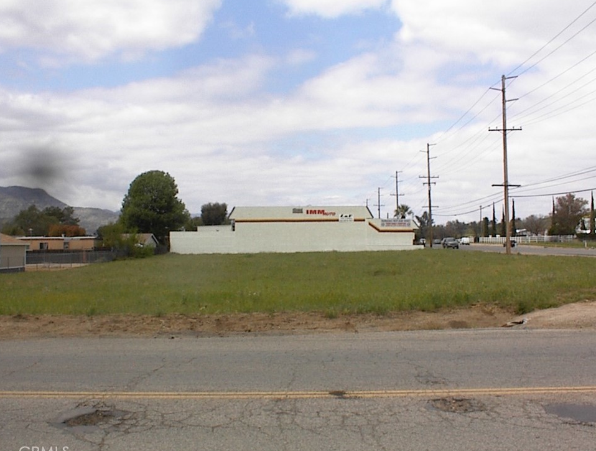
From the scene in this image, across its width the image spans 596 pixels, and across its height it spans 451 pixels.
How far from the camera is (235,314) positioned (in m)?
15.7

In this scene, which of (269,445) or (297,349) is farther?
(297,349)

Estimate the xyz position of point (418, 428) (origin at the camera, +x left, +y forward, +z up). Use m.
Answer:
(-1.30, 6.02, -2.19)

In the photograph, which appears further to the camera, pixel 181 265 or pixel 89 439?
pixel 181 265

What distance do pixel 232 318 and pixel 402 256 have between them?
3949cm

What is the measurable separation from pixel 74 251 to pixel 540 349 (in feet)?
243

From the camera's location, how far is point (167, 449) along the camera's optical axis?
5.57 metres

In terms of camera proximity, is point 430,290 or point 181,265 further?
point 181,265

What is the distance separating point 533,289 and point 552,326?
236 inches

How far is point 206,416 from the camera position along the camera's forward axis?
650 centimetres

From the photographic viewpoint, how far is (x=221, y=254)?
239 ft

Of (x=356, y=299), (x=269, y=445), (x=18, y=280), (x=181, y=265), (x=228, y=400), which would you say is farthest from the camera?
(x=181, y=265)

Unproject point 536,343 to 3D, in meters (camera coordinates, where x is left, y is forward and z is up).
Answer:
(-4.50, 10.53, -2.23)

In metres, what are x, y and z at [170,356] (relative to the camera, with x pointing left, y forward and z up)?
(2.31, 10.00, -2.37)

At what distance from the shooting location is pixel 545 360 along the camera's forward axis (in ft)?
29.4

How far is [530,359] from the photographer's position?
29.8ft

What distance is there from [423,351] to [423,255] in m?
45.6

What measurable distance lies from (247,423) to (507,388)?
3.55 m

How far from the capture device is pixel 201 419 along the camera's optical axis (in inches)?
252

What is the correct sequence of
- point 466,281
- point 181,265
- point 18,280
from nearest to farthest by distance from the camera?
point 466,281, point 18,280, point 181,265

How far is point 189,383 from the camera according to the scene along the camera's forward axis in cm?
797

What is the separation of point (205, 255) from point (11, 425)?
6715 cm

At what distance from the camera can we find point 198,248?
79273mm
